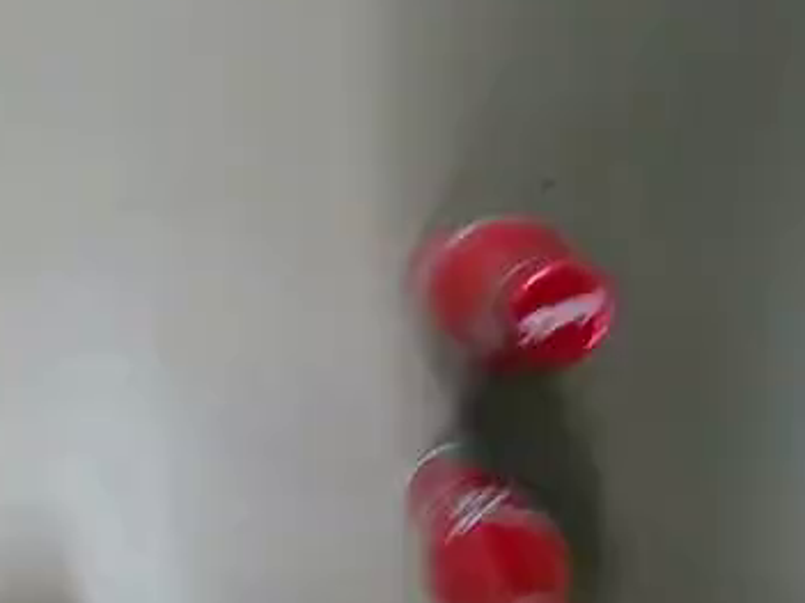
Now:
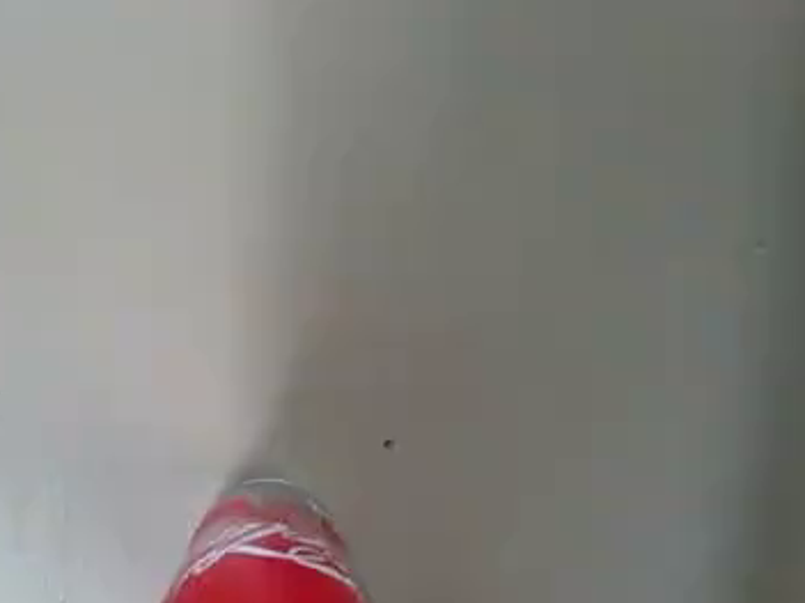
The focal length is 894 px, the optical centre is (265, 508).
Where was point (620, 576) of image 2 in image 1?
[740, 277]
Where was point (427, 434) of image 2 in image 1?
[581, 173]
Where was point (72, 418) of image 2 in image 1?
[301, 188]
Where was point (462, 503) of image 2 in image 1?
[610, 228]
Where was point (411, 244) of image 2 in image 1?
[564, 16]
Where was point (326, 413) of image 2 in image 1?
[500, 164]
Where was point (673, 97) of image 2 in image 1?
out of view
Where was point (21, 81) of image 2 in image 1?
out of view
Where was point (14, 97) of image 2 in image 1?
out of view
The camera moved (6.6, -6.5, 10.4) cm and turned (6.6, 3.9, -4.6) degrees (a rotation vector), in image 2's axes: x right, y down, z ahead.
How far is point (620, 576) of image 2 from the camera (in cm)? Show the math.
Same point in image 1: (740, 277)
Lens distortion: small
Corrected for the turn = (740, 277) rotated by (-6.6, -3.9, 4.6) degrees = (668, 424)
Disparity in y = 424 - 576 = -152 px
Pixels from centre = 424 - 508 = -84 px
Depth = (focal length × move down - pixels from centre × move ahead) / disparity = (894 × (-6.5) - (-84) × 10.4) / (-152) = (-5811 - (-873.6)) / (-152) = -4937.4 / (-152) = 32.5 cm
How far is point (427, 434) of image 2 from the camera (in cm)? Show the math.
Same point in image 1: (581, 173)
Lens distortion: small
Corrected for the turn = (581, 173) rotated by (-6.6, -3.9, 4.6) degrees = (525, 314)
Disparity in y = 314 - 434 = -120 px
Pixels from centre = 314 - 508 = -194 px
Depth = (focal length × move down - pixels from centre × move ahead) / disparity = (894 × (-6.5) - (-194) × 10.4) / (-120) = (-5811 - (-2017.6)) / (-120) = -3793.4 / (-120) = 31.6 cm
